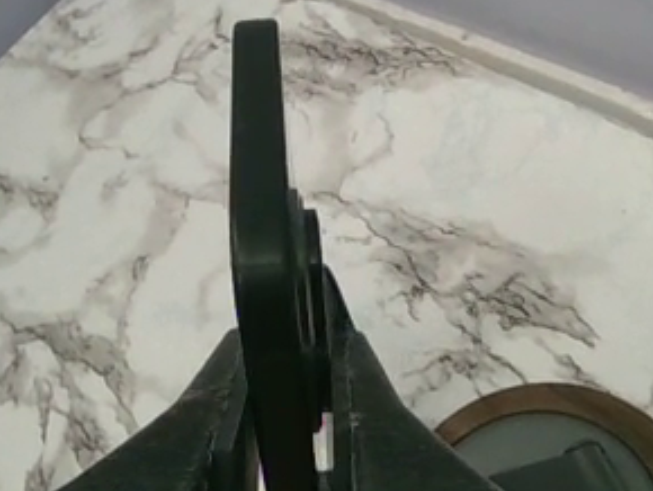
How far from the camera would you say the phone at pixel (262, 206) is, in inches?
4.4 inches

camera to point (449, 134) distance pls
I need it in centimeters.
34.8 centimeters

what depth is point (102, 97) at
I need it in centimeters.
48.3 centimeters

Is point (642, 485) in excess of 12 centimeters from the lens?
yes

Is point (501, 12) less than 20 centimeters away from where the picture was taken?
no

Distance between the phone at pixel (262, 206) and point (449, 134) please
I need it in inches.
9.7 inches

